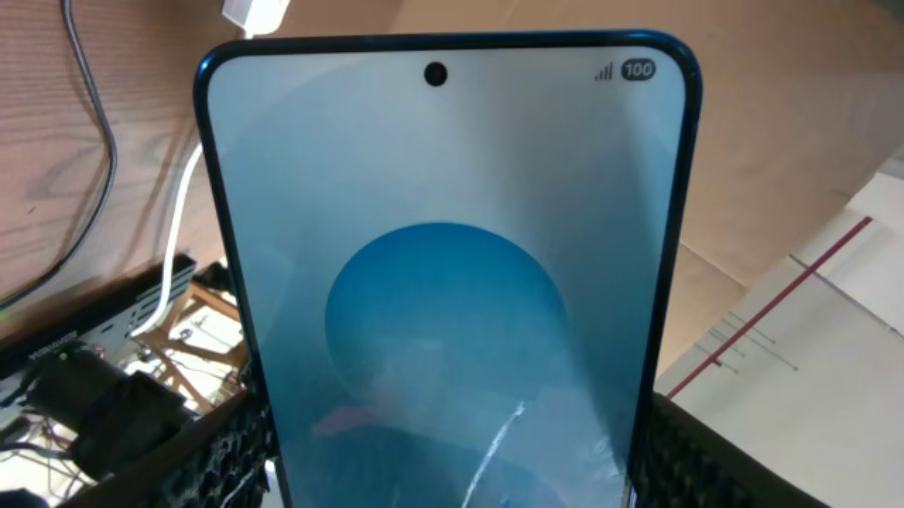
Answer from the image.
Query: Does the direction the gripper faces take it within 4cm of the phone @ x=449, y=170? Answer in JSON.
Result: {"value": false}
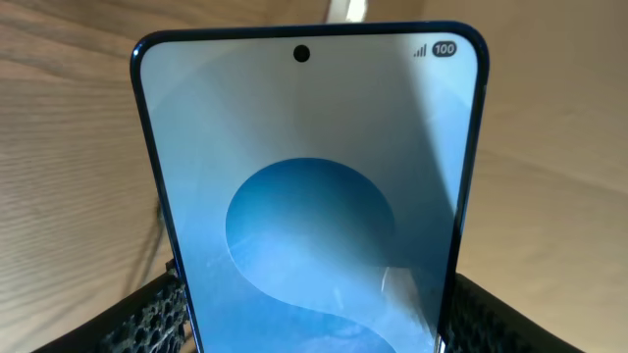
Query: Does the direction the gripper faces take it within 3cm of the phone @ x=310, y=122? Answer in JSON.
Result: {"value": false}
